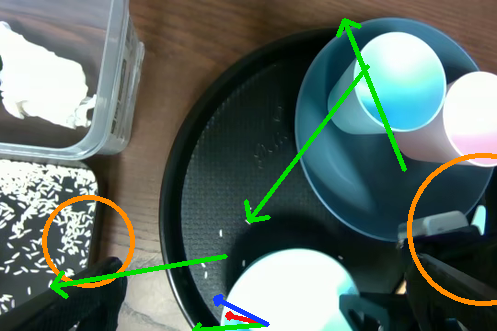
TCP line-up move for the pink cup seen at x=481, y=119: Right: 17.2cm, up: 0.1cm
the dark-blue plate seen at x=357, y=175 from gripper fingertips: 23.0cm
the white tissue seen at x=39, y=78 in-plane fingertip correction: Left: 18.0cm, up: 3.2cm
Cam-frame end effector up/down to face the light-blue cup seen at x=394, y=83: Up
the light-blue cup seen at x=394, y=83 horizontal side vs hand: Right
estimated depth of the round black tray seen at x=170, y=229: 26.1cm
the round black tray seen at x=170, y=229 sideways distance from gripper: Left: 8.4cm
